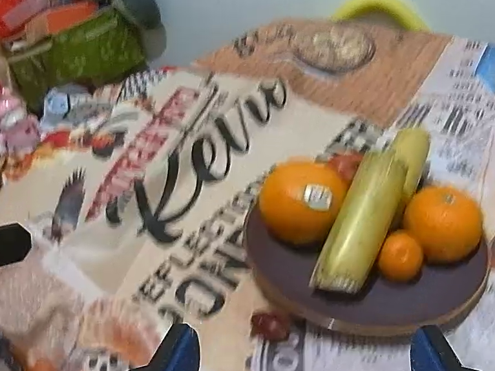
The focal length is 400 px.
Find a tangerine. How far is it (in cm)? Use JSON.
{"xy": [441, 217], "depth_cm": 27.9}
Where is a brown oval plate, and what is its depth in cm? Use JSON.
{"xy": [387, 310], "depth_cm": 26.4}
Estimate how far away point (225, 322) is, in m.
0.276
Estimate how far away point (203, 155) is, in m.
0.405
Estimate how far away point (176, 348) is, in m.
0.097
